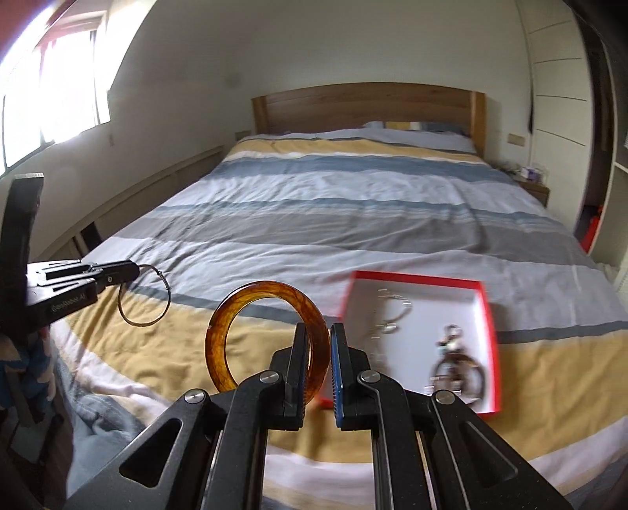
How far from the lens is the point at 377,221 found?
0.56 m

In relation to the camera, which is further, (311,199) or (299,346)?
(311,199)

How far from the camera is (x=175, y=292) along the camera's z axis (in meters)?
0.42

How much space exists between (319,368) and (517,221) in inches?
27.92

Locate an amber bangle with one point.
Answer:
[220, 325]

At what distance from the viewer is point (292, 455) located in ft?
0.64

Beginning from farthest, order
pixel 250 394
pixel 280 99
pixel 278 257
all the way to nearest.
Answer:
pixel 280 99, pixel 278 257, pixel 250 394

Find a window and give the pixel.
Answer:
(51, 98)

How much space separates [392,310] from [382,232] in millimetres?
229

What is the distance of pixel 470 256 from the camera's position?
0.40 metres

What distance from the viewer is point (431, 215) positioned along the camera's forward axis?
560 millimetres

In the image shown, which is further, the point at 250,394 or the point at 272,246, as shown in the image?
the point at 272,246

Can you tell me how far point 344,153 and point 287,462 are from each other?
4.408ft

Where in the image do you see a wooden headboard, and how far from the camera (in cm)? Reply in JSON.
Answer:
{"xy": [364, 105], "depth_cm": 147.5}

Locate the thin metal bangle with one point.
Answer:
[169, 292]

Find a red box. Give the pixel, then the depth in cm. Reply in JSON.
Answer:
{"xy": [415, 276], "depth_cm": 34.5}

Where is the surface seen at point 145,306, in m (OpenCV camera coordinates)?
(-0.356, 0.081, 0.397)

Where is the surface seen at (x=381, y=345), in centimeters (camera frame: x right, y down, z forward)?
(8.3, 10.3, 30.4)

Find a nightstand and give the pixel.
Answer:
(533, 188)

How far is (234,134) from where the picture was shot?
1918mm

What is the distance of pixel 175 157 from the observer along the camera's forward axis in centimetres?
151.7

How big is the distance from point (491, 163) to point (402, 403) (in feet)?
6.93

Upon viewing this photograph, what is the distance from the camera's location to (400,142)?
131.4 cm
